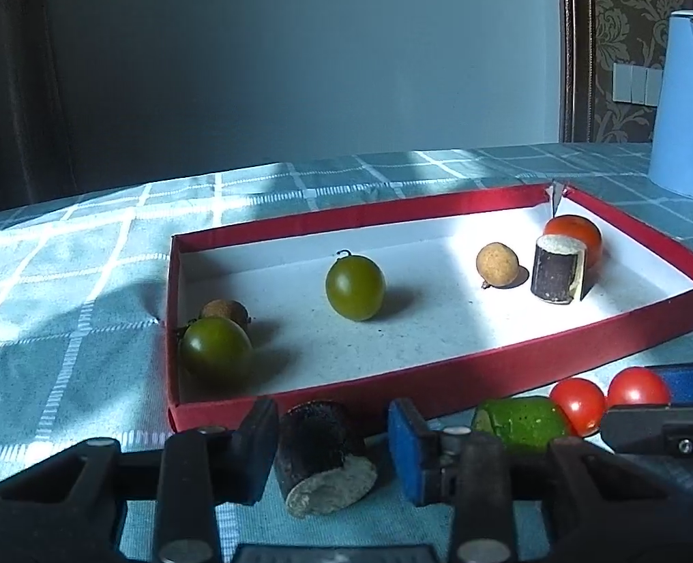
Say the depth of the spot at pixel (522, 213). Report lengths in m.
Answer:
about 0.402 metres
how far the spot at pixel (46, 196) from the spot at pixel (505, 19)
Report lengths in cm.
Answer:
about 118.3 centimetres
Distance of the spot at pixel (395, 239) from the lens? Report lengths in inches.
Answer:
about 14.8 inches
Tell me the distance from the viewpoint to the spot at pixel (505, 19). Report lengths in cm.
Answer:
about 100.1 centimetres
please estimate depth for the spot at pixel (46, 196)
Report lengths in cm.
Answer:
about 110.9 centimetres
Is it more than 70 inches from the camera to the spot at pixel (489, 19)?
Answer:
no
